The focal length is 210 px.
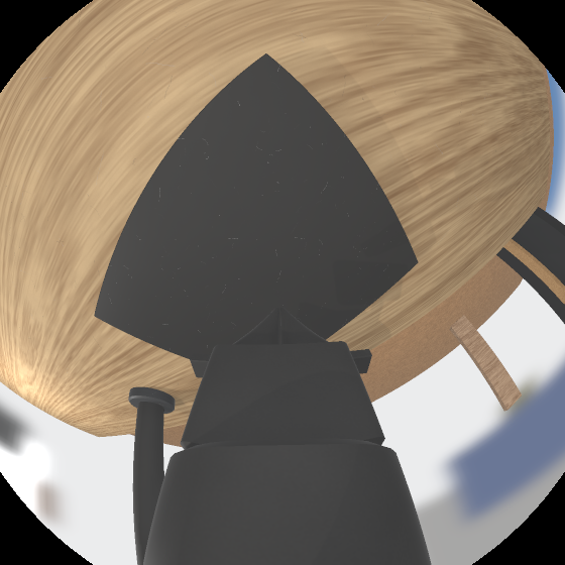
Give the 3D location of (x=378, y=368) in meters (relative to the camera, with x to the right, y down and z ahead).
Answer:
(1.206, 1.080, 2.309)

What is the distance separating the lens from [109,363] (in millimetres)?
223

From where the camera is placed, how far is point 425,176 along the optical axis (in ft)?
0.515

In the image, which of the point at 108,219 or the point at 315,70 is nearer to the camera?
the point at 315,70

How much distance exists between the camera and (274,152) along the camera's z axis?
110 mm

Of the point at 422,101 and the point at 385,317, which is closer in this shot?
the point at 422,101

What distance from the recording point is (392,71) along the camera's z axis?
91 millimetres

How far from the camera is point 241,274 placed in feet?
0.523

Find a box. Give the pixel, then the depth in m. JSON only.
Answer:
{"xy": [253, 224], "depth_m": 0.137}

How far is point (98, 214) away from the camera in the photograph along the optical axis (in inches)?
4.58

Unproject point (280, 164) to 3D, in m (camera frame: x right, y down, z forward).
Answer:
(-0.001, -0.072, 0.116)

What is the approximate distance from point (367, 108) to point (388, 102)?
0.077 feet

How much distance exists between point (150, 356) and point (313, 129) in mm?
297

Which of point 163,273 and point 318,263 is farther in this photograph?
point 318,263

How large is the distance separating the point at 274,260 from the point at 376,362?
246.0 centimetres

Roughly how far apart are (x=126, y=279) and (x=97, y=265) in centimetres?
4.7

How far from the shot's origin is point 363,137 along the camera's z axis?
129mm

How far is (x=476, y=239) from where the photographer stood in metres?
0.235
